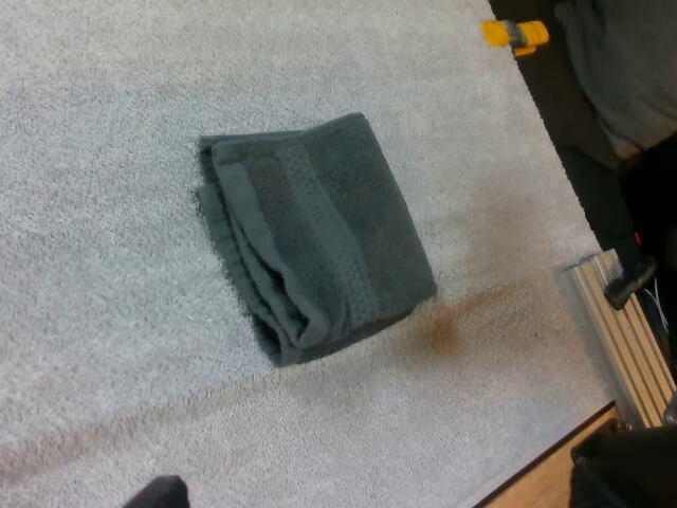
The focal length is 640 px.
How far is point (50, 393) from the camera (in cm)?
26.9
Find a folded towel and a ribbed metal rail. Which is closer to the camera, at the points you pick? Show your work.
Folded towel: at (317, 233), depth ≈ 36.1 cm
Ribbed metal rail: at (623, 328), depth ≈ 51.2 cm
Compare the depths: 36.1 < 51.2
Answer: folded towel
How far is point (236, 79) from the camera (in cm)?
36.9
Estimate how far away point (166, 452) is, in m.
0.291
